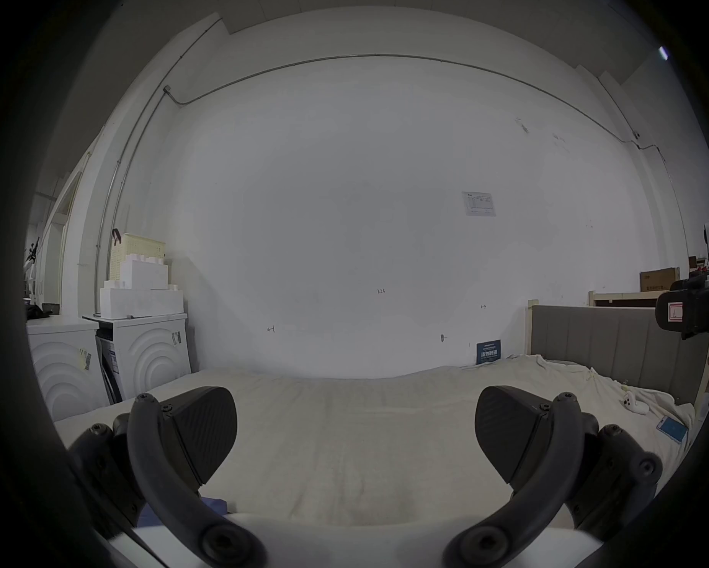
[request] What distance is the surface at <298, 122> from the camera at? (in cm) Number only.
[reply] 125
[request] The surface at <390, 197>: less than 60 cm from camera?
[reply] No
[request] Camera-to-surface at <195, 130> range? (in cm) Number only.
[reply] 132
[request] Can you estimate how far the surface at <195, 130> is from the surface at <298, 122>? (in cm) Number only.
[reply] 111
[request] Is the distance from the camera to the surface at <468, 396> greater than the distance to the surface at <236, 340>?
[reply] No
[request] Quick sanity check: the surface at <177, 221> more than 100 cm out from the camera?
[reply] Yes
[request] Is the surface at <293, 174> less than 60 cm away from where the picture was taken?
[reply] No
